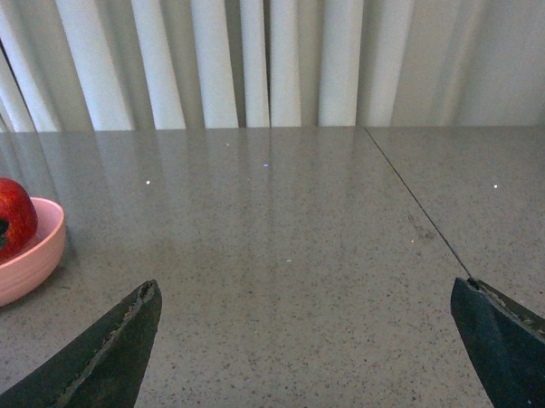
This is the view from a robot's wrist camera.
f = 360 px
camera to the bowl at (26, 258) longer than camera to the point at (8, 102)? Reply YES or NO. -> NO
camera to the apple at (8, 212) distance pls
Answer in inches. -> I'd estimate 12 inches.
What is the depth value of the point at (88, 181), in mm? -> The point at (88, 181) sits about 523 millimeters away.
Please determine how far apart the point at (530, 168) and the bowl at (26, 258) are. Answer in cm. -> The distance is about 65 centimeters.
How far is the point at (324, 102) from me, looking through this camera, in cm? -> 72 centimeters, roughly.
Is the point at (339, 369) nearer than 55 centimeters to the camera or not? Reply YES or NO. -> YES
